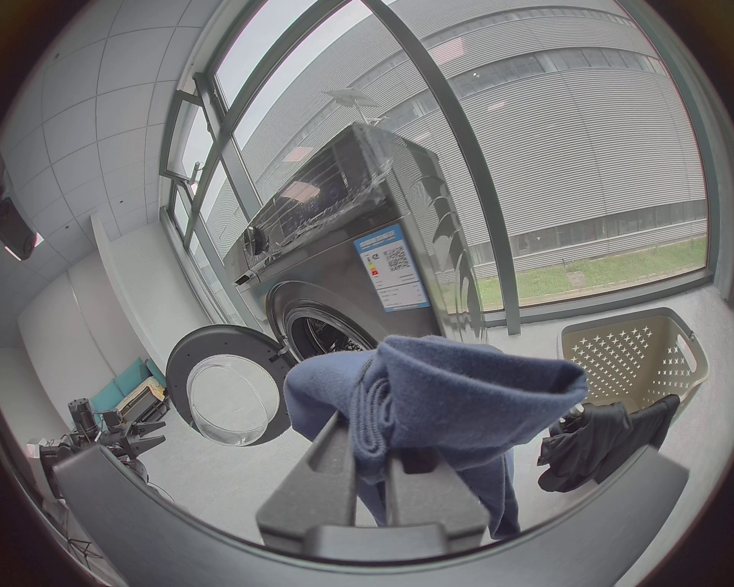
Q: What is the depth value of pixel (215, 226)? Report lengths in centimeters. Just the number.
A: 196.8
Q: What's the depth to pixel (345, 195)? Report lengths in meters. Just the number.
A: 0.210
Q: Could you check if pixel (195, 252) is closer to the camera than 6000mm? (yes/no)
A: Yes
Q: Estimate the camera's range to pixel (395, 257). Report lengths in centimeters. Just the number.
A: 23.1
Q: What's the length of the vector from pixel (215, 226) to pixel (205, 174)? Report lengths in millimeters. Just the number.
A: 634
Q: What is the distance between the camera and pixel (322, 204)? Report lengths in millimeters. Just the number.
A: 235
